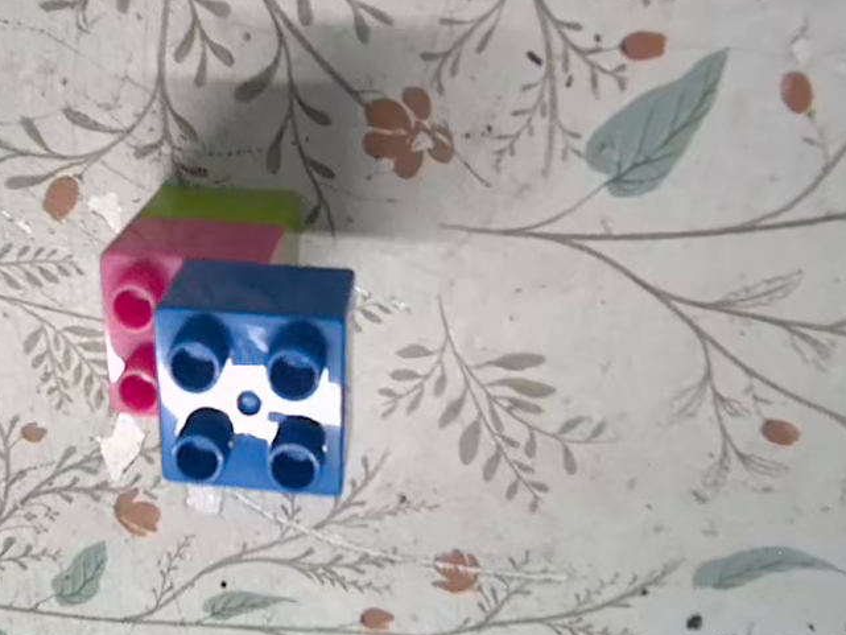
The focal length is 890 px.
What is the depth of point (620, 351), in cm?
19.7
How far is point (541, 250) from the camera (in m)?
0.193
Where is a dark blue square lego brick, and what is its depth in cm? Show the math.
Location: (251, 346)
Edge pixels: (158, 372), (346, 383)
Span in the image = sqrt((346 - 158)^2 + (383 - 372)^2) = 188 px
Actual span ≈ 3.0 cm
Distance = focal length * actual span / span in the image = 890 * 3.0 / 188 = 14.2 cm
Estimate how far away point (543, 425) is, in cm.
20.5
